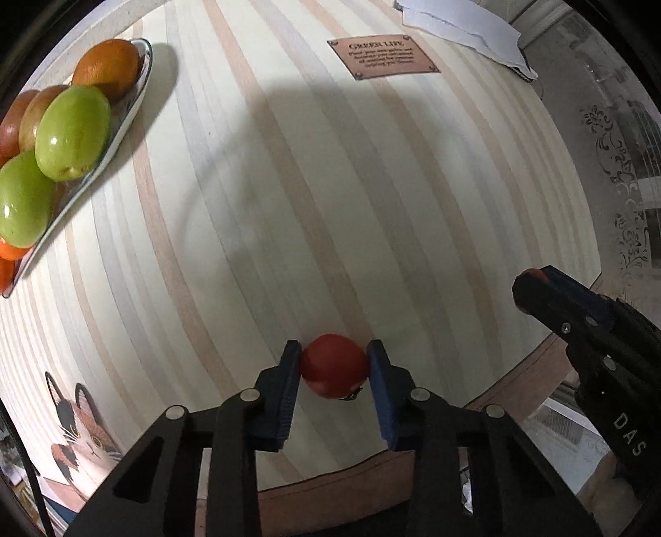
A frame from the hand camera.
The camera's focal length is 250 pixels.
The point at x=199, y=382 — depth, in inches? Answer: About 4.9 inches from the camera.
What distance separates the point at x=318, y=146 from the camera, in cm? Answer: Roughly 12.7 centimetres.
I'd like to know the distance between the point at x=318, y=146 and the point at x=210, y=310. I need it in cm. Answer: Roughly 10.8 centimetres in a straight line.
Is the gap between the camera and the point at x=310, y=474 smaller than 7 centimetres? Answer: No
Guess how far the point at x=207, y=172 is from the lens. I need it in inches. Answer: Roughly 4.7 inches.
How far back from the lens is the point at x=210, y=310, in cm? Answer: Maybe 12.5 centimetres.
